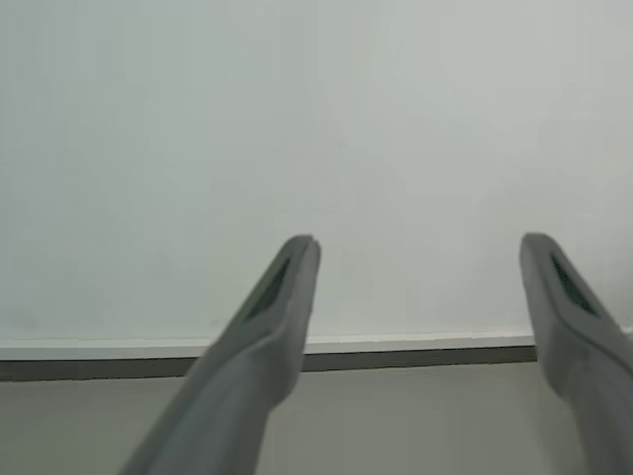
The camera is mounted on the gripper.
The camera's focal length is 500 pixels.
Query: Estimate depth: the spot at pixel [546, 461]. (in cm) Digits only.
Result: 70.9
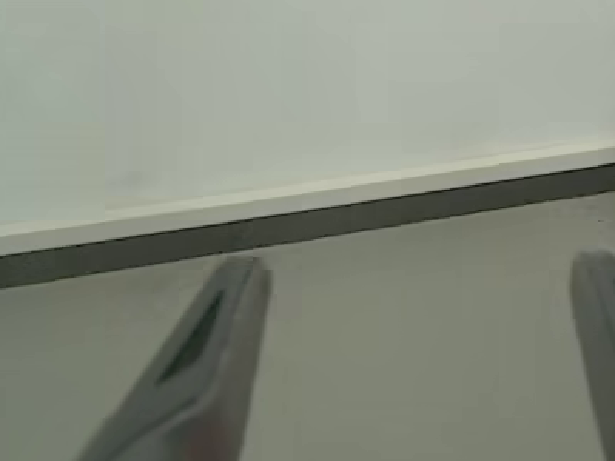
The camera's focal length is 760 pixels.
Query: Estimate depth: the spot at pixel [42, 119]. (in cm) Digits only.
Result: 63.4
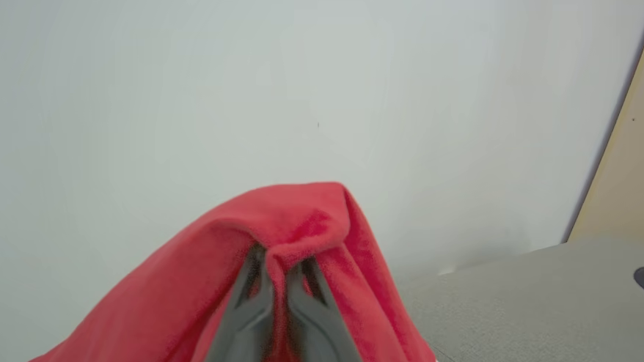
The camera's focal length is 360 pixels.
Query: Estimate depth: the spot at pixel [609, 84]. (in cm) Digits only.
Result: 145.3
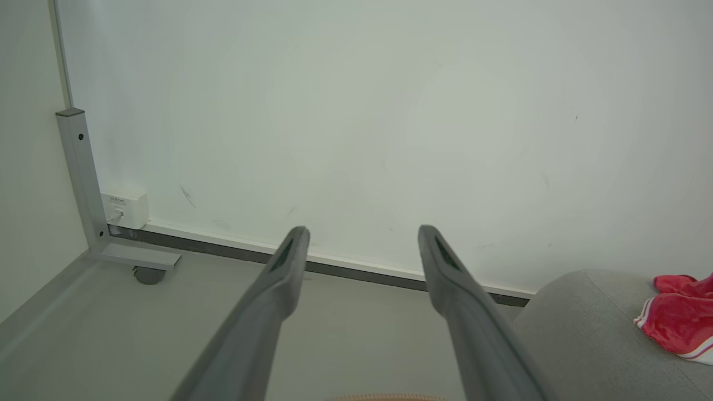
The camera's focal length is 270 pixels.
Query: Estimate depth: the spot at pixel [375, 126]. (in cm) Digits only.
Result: 61.1
